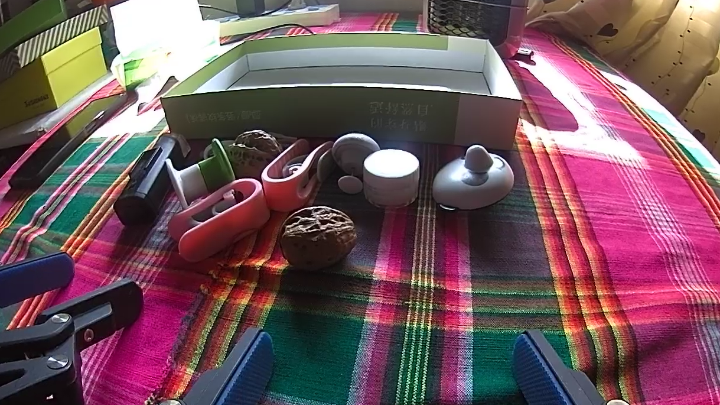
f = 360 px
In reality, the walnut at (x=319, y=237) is 29 millimetres wide.
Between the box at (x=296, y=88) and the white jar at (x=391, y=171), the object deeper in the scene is the box.
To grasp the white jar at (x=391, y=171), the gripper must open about 26 millimetres.
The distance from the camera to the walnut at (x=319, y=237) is 130 millimetres.
